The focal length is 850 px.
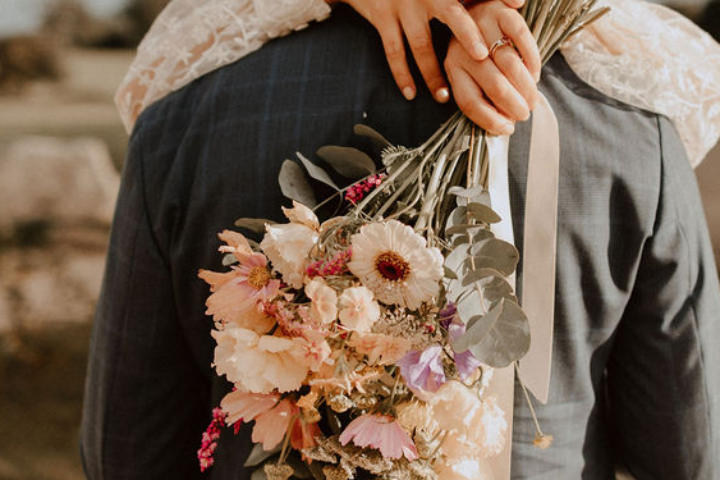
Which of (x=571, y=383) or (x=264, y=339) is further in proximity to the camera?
(x=571, y=383)

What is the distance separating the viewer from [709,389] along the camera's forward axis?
1198 millimetres

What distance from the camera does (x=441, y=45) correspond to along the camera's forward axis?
1049 millimetres

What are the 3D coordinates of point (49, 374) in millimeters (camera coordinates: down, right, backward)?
(743, -1728, -4917)

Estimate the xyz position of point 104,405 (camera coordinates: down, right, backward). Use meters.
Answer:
(0.24, -0.37, -1.27)

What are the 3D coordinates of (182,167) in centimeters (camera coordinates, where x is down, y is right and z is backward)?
(-10, -23, -112)

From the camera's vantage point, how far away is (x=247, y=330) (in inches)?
36.3

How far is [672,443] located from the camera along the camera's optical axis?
1.23 metres

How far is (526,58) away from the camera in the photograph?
3.21ft

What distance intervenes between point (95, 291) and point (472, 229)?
4.72 m

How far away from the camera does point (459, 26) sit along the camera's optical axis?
964 millimetres

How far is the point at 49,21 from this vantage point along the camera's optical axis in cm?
526

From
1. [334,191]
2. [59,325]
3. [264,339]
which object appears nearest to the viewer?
[264,339]

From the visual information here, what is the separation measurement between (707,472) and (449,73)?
0.73 meters

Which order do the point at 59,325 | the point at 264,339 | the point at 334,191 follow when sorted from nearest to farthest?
the point at 264,339 → the point at 334,191 → the point at 59,325

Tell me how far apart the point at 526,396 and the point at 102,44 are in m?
4.89

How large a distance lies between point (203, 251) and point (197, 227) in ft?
0.11

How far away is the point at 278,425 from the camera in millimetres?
992

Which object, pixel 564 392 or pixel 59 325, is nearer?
pixel 564 392

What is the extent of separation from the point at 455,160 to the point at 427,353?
0.24m

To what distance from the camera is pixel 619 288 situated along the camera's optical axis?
44.7 inches

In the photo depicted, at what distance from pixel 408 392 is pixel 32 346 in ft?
14.2

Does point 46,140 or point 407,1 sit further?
point 46,140
